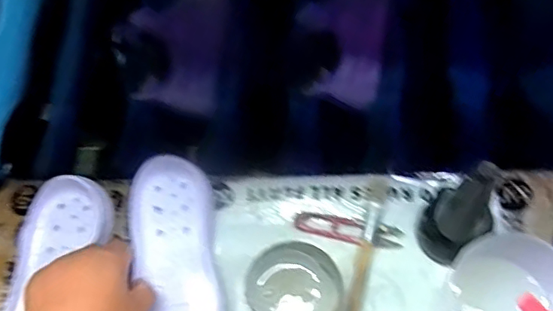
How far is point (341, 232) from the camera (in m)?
0.51
